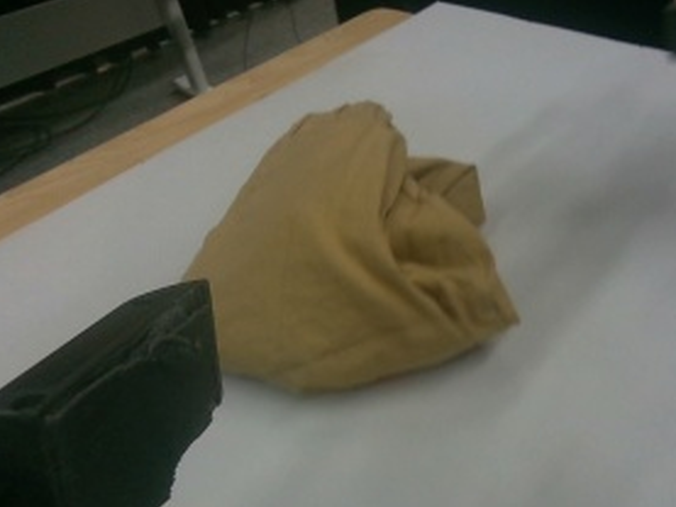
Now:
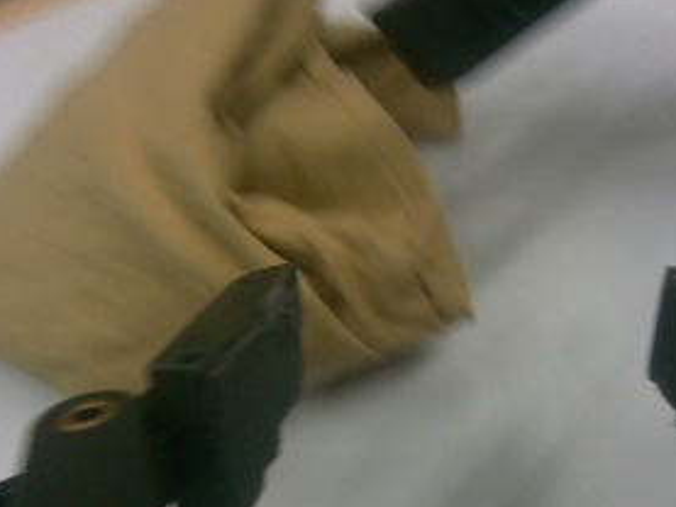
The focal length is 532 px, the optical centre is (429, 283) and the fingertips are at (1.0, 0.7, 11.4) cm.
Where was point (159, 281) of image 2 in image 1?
[356, 311]
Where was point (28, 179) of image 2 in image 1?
[266, 262]
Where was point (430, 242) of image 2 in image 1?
[495, 281]
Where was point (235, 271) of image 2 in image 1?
[402, 302]
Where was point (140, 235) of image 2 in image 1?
[347, 287]
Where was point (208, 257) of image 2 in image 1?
[386, 295]
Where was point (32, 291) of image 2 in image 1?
[274, 323]
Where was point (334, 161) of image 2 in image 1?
[434, 240]
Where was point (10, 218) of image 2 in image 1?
[256, 284]
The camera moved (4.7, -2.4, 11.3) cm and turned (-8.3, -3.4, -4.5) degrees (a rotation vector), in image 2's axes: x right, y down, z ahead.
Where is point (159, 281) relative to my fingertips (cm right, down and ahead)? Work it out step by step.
Same point in image 1: (356, 311)
Lens distortion: small
With the camera's turn undone = (356, 311) rotated by (8.3, 3.4, 4.5) degrees = (389, 229)
Disparity in x = 389 - 159 = 230 px
Pixels from centre = 389 - 429 = -40 px
Depth = (focal length * move right - pixels from centre * move ahead) / disparity = (532 * 4.7 - (-40) * 11.3) / 230 = (2500.4 - (-452)) / 230 = 2952.4 / 230 = 12.8 cm
Right of the camera = (x - centre x) * depth / focal length = (159 - 429) * 12.8 / 532 = -6.5 cm
Down from the camera = (y - centre y) * depth / focal length = (281 - 283) * 12.8 / 532 = 0.0 cm
From the fingertips = (right, down, depth) - fingertips = (-6.5, 0.0, 12.8) - (1.0, 0.7, 11.4) = (-7.5, -0.7, 1.4) cm
If I closed now, would that point be between the fingertips? no
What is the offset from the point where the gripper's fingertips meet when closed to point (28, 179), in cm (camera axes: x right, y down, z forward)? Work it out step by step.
Same point in image 1: (266, 262)
Lens distortion: small
With the camera's turn undone = (266, 262) rotated by (8.3, 3.4, 4.5) degrees = (303, 173)
Disparity in x = 303 - 28 = 275 px
Pixels from centre = 303 - 429 = -126 px
Depth = (focal length * move right - pixels from centre * move ahead) / disparity = (532 * 4.7 - (-126) * 11.3) / 275 = (2500.4 - (-1423.8)) / 275 = 3924.2 / 275 = 14.3 cm
Right of the camera = (x - centre x) * depth / focal length = (28 - 429) * 14.3 / 532 = -10.8 cm
Down from the camera = (y - centre y) * depth / focal length = (179 - 283) * 14.3 / 532 = -2.8 cm
From the fingertips = (right, down, depth) - fingertips = (-10.8, -2.8, 14.3) - (1.0, 0.7, 11.4) = (-11.8, -3.5, 2.9) cm
If I closed now, would that point be between the fingertips? no
